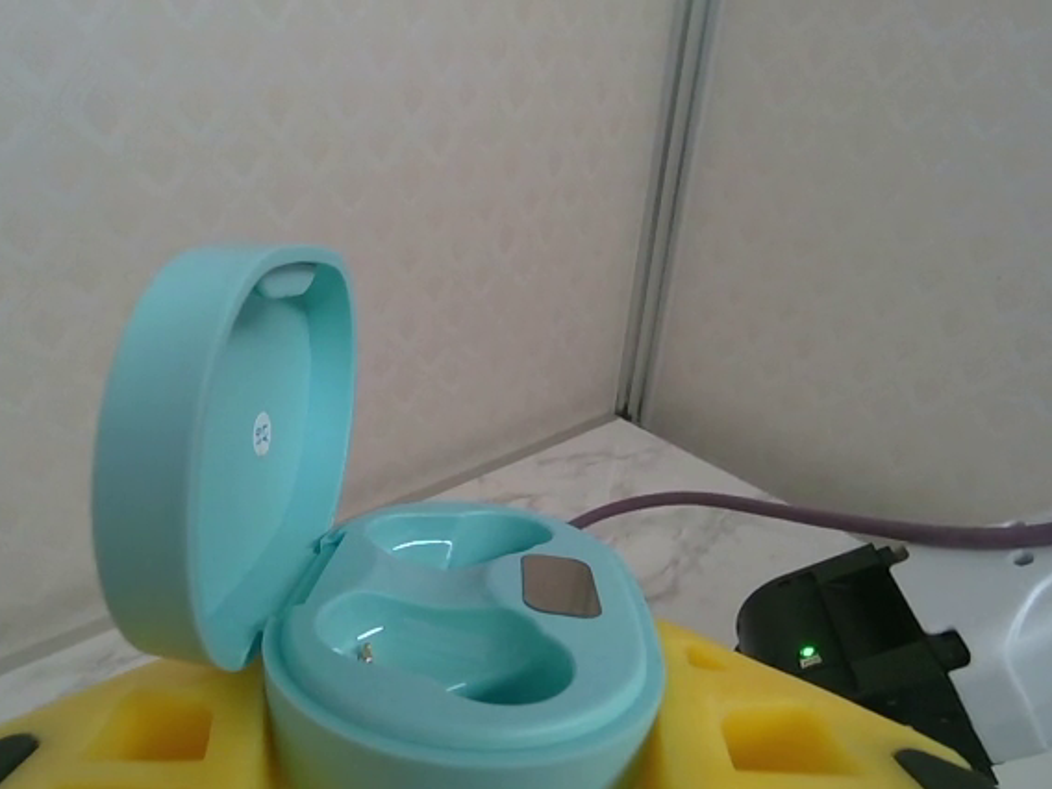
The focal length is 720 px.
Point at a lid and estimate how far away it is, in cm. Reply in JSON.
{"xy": [228, 399], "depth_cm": 7.9}
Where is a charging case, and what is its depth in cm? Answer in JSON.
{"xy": [488, 778], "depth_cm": 5.5}
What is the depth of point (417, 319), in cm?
73.5
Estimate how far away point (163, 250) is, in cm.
54.7
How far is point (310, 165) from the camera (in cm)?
59.0
